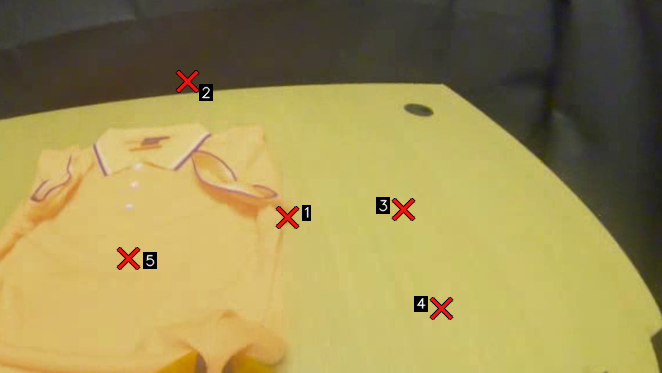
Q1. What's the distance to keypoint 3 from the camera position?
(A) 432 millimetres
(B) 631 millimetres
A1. (A)

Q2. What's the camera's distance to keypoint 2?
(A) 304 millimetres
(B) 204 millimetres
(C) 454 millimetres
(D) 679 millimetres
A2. (D)

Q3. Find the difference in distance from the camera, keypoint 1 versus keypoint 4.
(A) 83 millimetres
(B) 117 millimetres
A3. (A)

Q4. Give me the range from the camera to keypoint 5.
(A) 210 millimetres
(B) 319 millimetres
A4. (B)

